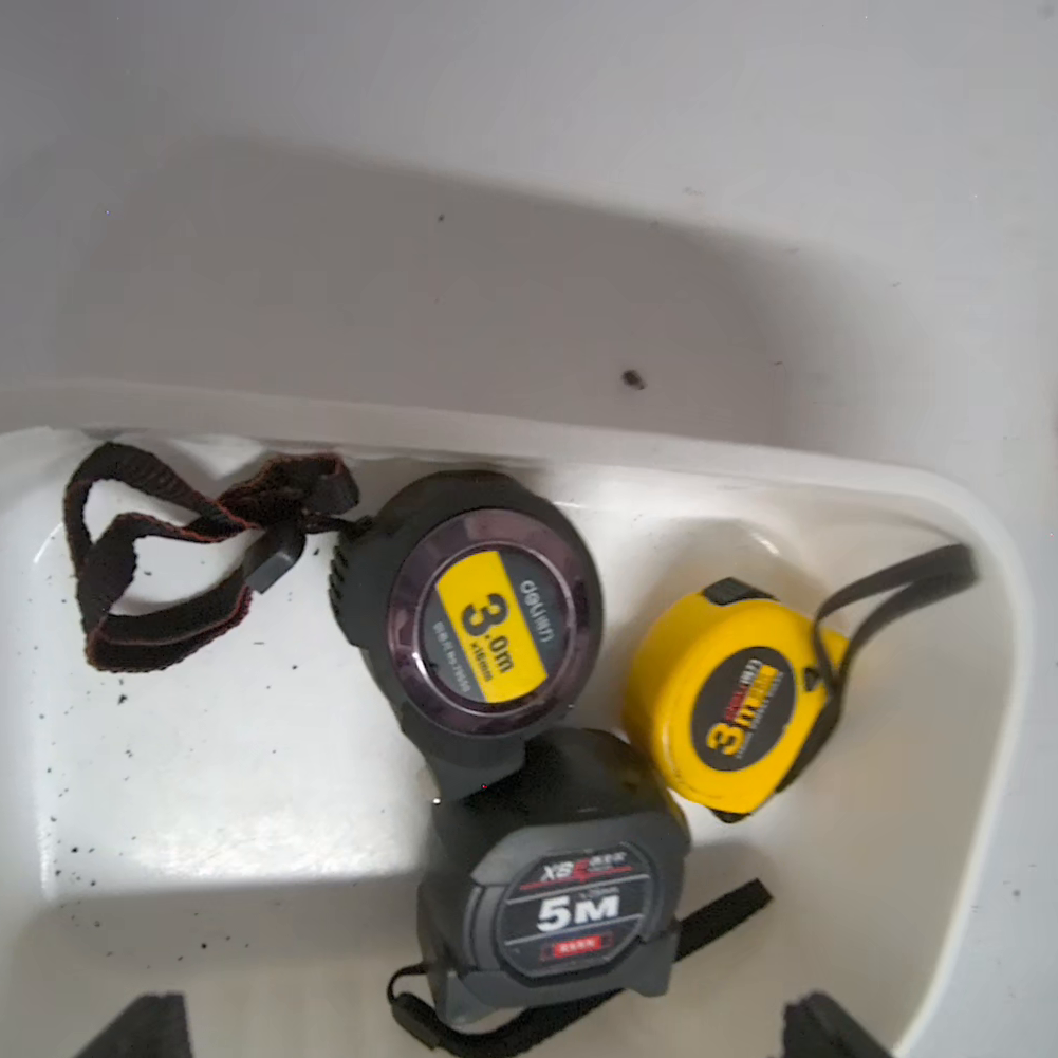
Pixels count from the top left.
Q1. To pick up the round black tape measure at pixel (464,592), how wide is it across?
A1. 5.4 cm

